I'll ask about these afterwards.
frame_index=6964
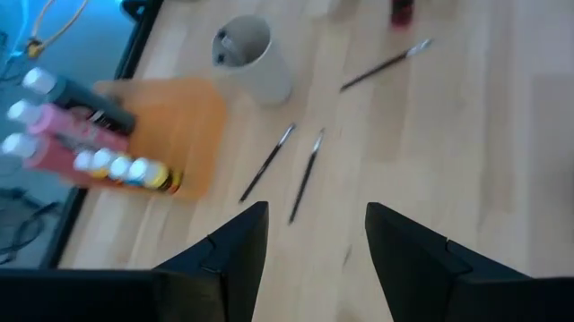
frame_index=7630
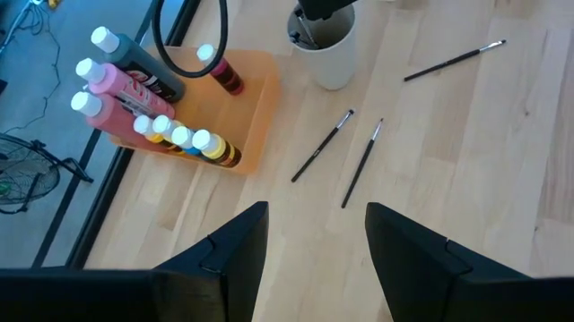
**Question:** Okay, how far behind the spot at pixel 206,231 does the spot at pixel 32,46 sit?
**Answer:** 1.788 m

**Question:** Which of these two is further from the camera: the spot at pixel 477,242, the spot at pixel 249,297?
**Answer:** The spot at pixel 477,242

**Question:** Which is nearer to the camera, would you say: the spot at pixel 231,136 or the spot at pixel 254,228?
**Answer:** The spot at pixel 254,228

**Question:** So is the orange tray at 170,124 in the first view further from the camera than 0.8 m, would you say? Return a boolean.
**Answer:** False

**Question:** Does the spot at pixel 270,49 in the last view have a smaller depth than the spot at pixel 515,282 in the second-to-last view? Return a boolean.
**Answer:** False

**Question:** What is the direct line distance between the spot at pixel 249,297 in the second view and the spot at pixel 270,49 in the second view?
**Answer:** 0.494 m

